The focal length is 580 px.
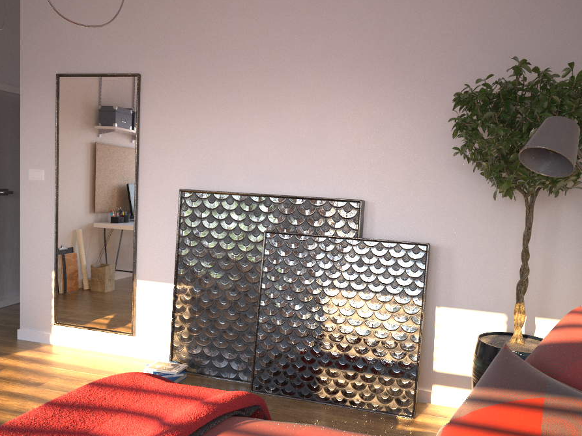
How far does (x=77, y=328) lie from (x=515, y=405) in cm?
368

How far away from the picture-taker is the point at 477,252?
11.2 ft

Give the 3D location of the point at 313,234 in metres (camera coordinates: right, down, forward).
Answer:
(0.14, 0.10, 3.55)

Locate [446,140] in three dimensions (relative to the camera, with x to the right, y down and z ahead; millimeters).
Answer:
(924, -463, 3446)

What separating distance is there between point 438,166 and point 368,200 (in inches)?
18.6

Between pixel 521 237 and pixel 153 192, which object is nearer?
pixel 521 237

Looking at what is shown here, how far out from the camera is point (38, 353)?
415cm

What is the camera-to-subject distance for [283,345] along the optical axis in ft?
11.7

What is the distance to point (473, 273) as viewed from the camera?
3429 mm

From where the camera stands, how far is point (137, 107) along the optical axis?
159 inches

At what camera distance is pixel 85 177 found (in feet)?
13.8

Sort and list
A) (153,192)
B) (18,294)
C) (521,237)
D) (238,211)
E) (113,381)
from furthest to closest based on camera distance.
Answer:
(18,294)
(153,192)
(238,211)
(521,237)
(113,381)

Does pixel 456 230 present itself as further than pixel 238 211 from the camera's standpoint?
No

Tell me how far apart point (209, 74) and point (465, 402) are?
2.96 m

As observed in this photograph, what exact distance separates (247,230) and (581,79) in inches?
82.1

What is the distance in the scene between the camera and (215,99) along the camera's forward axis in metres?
3.89

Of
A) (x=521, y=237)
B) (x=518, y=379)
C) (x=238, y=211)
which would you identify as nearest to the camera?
(x=518, y=379)

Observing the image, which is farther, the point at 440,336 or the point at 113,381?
the point at 440,336

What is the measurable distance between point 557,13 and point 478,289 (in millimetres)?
1614

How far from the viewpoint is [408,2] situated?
348 cm

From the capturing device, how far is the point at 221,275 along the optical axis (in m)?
3.81

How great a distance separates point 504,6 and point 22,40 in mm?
3349

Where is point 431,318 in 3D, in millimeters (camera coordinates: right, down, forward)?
(863, 620, 3517)
